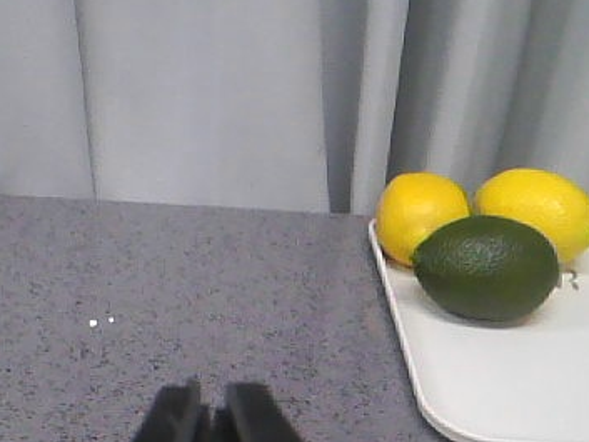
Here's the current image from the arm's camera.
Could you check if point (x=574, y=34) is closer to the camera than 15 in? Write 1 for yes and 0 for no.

0

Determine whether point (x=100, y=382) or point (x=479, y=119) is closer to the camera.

Between point (x=100, y=382) and point (x=479, y=119), the one closer to the camera is point (x=100, y=382).

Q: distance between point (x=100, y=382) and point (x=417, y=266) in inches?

The straight-line distance between point (x=100, y=382) and point (x=417, y=266) is 8.3 in.

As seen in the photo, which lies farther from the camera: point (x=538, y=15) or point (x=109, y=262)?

Of the two, point (x=538, y=15) and point (x=109, y=262), the farther is point (x=538, y=15).

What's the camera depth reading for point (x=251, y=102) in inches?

The camera sees point (x=251, y=102) at a depth of 24.6 in.

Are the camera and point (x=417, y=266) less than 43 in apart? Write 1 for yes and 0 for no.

1

